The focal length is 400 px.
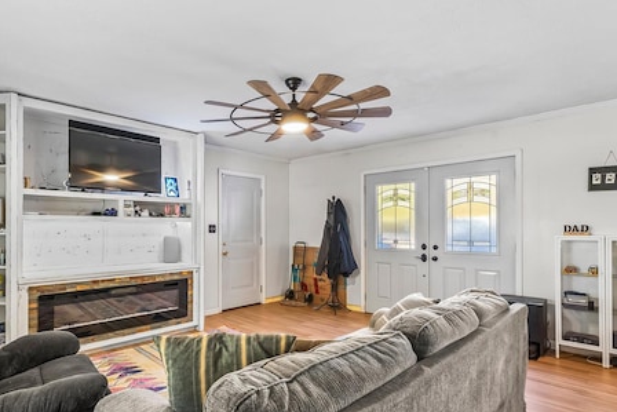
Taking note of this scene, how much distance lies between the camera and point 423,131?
490 centimetres

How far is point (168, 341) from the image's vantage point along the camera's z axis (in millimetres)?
1216

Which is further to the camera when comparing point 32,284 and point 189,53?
point 32,284

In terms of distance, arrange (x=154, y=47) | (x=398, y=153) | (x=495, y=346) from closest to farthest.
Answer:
(x=495, y=346) < (x=154, y=47) < (x=398, y=153)

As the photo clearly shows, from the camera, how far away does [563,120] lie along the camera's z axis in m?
4.24

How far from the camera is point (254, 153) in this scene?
19.4ft

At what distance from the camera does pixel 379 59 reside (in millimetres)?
2840

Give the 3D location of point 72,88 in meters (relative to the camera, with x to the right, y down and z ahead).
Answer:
(-1.98, -0.98, 3.17)

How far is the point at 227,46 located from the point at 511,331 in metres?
2.30

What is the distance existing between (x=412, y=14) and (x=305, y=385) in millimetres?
2048

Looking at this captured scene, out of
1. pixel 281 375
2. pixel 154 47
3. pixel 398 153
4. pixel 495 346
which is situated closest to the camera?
pixel 281 375

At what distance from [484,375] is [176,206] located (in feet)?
12.2

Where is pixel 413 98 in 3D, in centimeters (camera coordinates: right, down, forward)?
(90, -93, 368)

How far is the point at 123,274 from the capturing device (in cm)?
381

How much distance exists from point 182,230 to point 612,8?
4096 mm

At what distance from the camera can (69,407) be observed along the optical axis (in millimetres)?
1462

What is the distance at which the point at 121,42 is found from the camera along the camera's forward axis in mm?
2407

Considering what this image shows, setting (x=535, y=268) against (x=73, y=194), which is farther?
(x=535, y=268)

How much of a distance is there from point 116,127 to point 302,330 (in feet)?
10.1

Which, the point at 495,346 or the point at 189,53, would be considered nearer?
the point at 495,346

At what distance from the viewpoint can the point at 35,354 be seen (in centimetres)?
203

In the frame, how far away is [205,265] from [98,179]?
1921 mm

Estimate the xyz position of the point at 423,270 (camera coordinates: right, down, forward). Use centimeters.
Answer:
(140, 82, 510)
